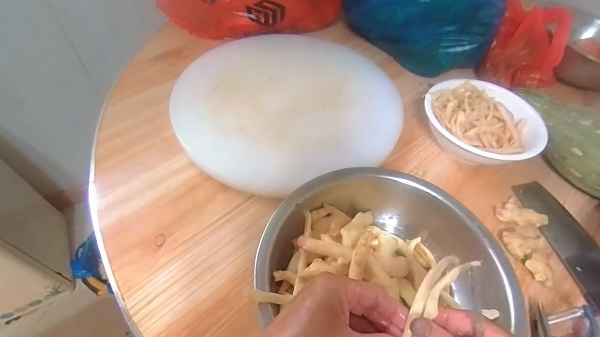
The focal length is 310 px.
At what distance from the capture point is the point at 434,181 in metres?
0.519

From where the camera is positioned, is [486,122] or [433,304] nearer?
[433,304]

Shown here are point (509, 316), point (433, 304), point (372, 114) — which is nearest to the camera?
point (433, 304)

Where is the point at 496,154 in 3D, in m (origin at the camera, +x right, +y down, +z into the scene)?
(0.308, -0.022, 0.489)

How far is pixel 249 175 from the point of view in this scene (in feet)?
1.645

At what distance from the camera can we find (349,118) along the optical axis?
0.566m

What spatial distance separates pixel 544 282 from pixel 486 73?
0.433 m

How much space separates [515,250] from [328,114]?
0.356 metres

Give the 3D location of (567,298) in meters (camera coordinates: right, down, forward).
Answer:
(0.354, 0.173, 0.413)

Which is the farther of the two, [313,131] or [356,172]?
[313,131]

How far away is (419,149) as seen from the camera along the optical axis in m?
0.559

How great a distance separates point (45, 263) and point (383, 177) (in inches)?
49.99

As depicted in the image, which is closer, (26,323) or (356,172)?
(356,172)

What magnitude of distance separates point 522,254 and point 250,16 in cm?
64.3

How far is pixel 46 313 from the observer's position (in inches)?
41.57

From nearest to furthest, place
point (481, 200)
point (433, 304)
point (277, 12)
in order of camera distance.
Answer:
point (433, 304)
point (481, 200)
point (277, 12)

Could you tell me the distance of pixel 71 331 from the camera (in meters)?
1.074

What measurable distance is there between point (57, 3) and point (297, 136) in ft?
1.603

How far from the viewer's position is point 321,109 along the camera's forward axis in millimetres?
580

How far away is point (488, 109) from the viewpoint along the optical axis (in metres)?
0.537

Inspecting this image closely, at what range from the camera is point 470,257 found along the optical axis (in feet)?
1.247

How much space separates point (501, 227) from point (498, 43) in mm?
399

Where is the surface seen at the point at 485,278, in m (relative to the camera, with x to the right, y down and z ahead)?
(0.213, 0.127, 0.360)
